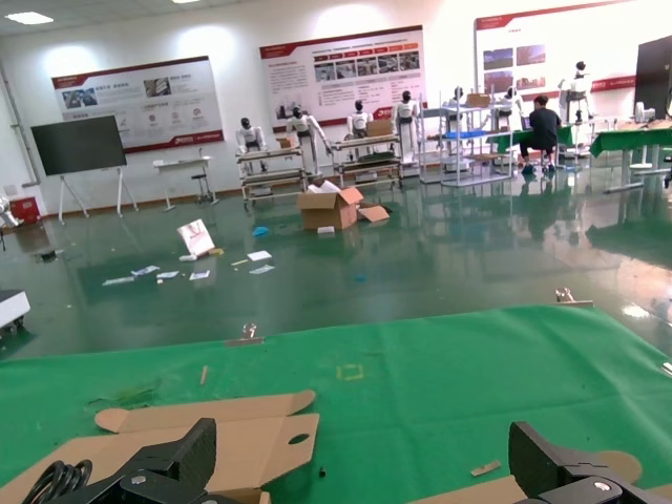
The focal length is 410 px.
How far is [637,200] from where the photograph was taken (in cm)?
458.8

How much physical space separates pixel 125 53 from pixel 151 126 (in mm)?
1175

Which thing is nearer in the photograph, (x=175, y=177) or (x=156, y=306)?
(x=156, y=306)

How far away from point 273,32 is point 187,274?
16.379ft

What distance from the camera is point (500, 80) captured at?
6.695m

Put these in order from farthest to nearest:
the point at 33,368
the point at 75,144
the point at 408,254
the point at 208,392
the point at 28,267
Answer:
the point at 75,144 → the point at 28,267 → the point at 408,254 → the point at 33,368 → the point at 208,392

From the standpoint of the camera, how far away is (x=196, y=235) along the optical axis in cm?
390.9

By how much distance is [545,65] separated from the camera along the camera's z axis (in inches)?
259.70

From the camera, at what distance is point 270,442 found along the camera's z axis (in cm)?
47.5

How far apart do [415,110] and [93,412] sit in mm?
7079

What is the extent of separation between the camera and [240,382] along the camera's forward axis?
2.077ft

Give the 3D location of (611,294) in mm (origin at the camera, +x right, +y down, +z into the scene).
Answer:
(1750, 255, 2609)

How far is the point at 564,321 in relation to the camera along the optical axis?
67.9 cm

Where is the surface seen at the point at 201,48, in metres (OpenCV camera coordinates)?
(-2.268, -3.404, 6.747)

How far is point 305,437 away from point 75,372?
505 millimetres

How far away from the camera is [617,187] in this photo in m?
5.160

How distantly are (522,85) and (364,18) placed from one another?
282.7cm

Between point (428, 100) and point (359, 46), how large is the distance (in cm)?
148.4

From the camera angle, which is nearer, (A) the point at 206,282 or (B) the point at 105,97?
(A) the point at 206,282

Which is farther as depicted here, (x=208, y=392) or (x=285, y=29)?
(x=285, y=29)

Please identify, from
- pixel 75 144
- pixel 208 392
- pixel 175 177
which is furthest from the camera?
pixel 175 177

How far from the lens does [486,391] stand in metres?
0.541

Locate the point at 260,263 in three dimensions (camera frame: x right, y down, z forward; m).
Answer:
(-0.737, 0.080, 3.932)
